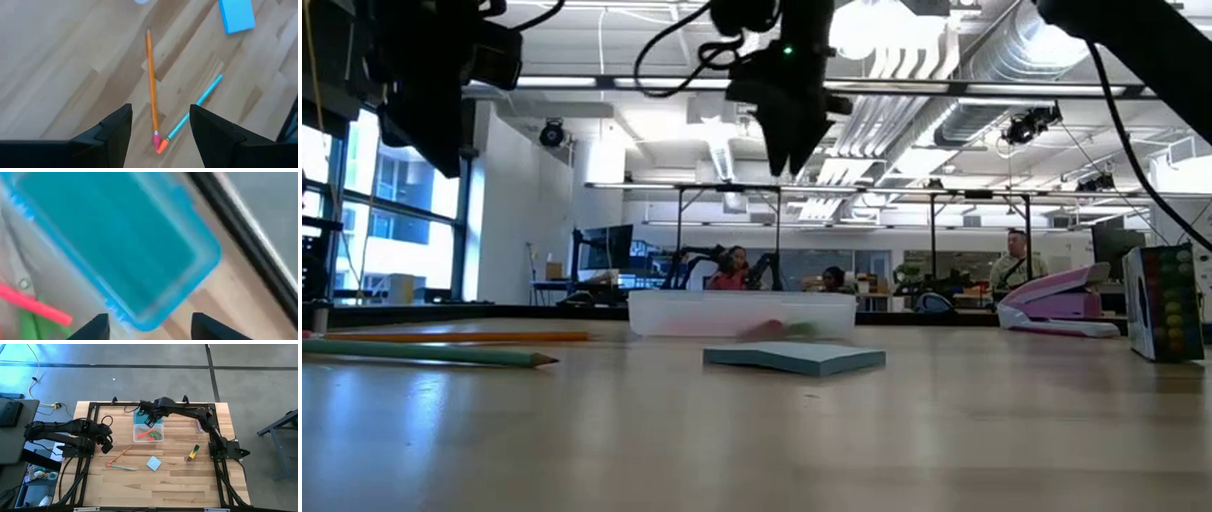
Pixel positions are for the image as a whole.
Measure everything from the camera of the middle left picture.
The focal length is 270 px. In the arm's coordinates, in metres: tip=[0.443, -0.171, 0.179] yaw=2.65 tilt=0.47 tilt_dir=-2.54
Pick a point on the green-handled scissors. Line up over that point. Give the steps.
Green-handled scissors: at (29, 331)
Going straight down, the gripper lands at: (103, 305)
Error right in the image: about -0.070 m
Error up in the image: about -0.025 m
Image right, in the arm's axes = (cos(yaw), sin(yaw)) = (cos(2.65), sin(2.65)) = (-0.882, 0.472)
Image up, in the arm's axes = (-sin(yaw), cos(yaw)) = (-0.472, -0.882)
Move = error right * image right + error up * image up = -0.070 * (-0.882, 0.472) + (-0.025) * (-0.472, -0.882) = (0.074, -0.011) m
Target = tip + move = (0.443, -0.171) + (0.074, -0.011) = (0.517, -0.182) m
Distance to move = sqrt(0.074^2 + (-0.011)^2) = 0.075 m
Lined up before moving (within 0.02 m)? 0.075 >= 0.02, so no
